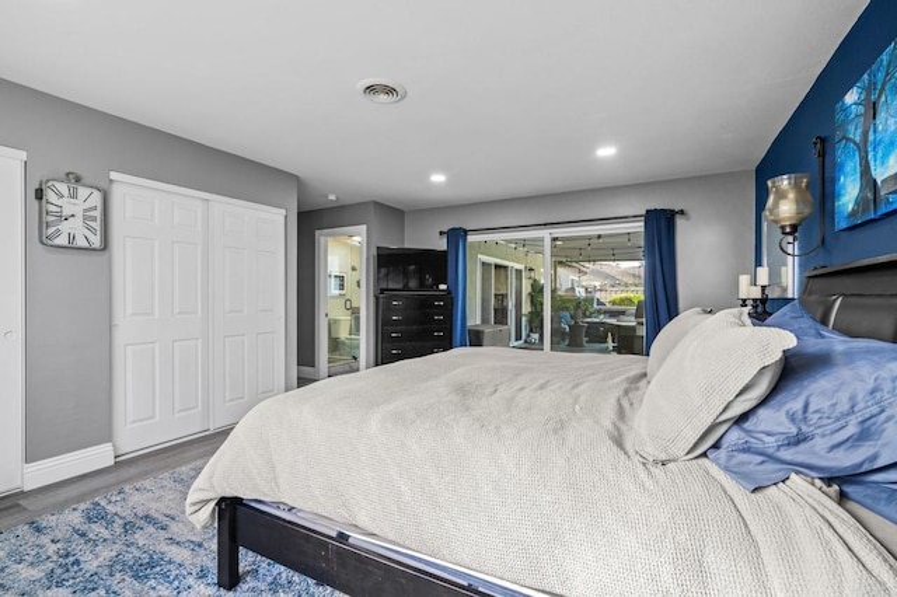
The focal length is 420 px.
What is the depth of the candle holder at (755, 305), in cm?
304.2
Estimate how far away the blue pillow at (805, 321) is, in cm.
148.4
